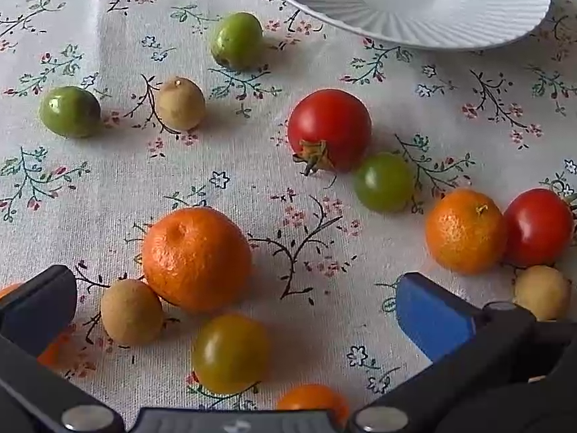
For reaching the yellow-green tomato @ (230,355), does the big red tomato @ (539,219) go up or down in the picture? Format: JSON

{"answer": "down"}

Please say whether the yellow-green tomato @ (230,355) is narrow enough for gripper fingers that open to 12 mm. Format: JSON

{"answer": false}

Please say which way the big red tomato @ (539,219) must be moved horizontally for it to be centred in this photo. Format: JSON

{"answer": "left"}

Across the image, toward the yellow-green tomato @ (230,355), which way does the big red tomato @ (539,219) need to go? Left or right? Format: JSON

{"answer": "left"}

